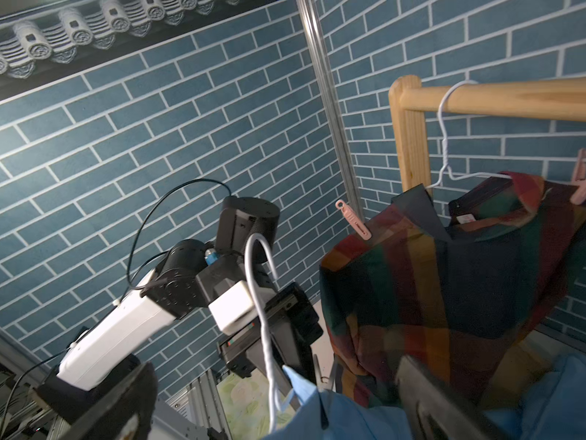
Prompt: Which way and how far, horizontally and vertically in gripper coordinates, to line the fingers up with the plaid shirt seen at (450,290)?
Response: Right: 267 mm, down: 159 mm.

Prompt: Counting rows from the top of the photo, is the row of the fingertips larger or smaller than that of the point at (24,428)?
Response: Smaller.

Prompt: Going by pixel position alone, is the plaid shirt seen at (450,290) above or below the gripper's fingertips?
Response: Above.

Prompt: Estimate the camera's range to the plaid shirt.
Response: About 375 mm.

